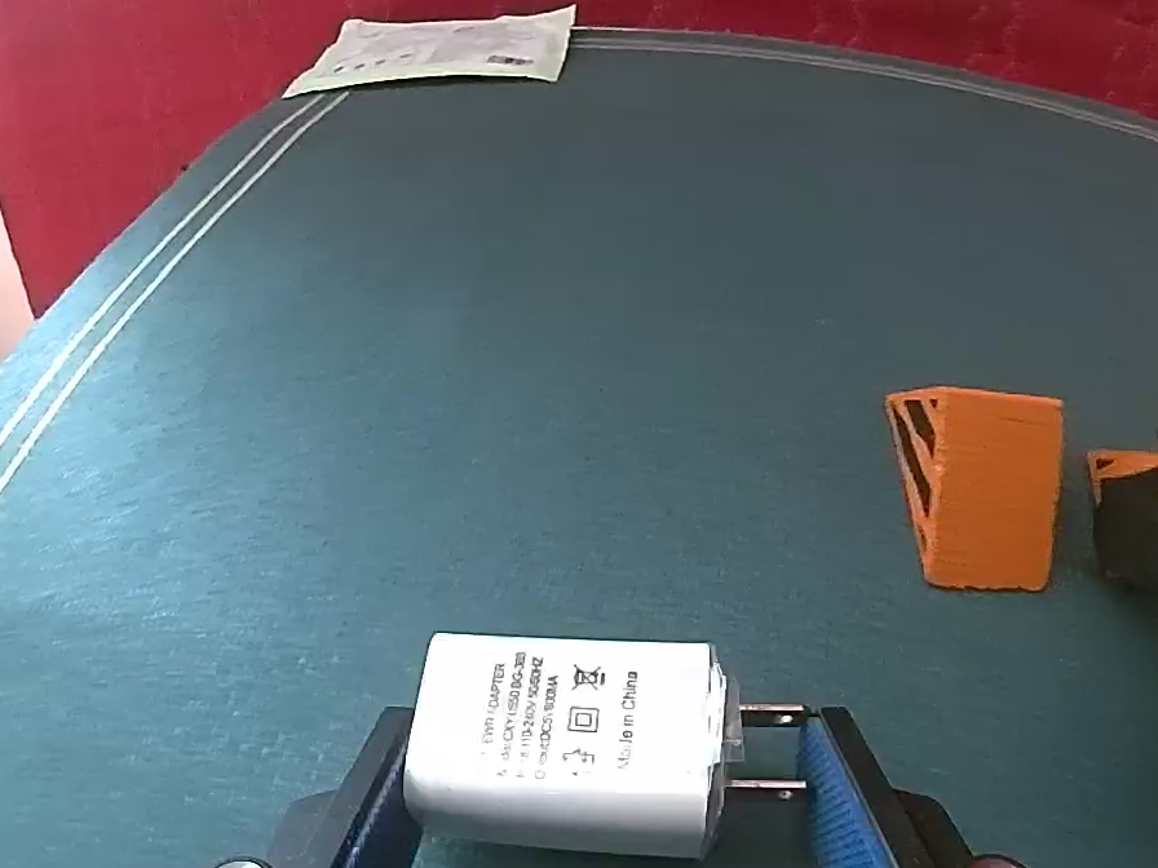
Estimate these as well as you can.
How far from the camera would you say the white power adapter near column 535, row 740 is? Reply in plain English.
The range from the camera to the white power adapter near column 535, row 740 is 10.3 cm.
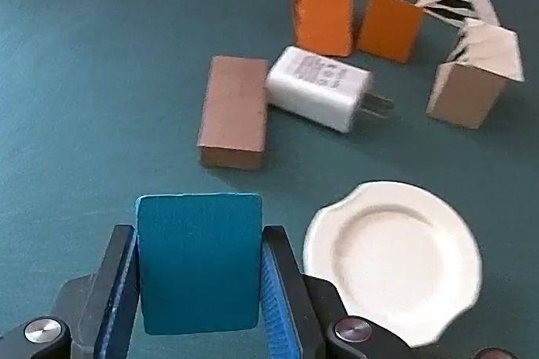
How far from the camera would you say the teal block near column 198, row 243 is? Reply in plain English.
The range from the camera to the teal block near column 198, row 243 is 10.9 cm.
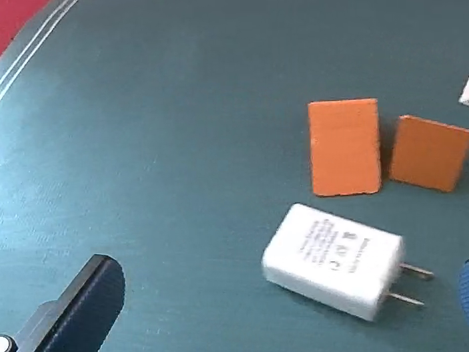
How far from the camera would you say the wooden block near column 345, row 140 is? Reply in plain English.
The range from the camera to the wooden block near column 345, row 140 is 17.5 cm.
